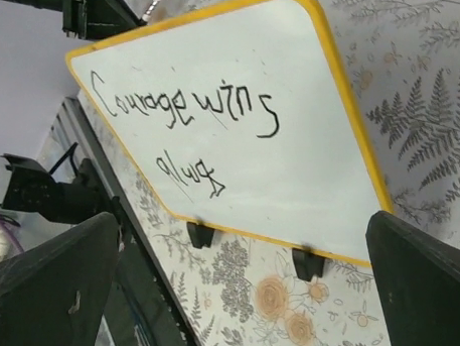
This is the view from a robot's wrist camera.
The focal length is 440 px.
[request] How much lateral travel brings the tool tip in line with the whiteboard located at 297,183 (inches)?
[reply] Right 1.5 inches.
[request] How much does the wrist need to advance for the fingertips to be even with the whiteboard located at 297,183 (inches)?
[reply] 4.3 inches.
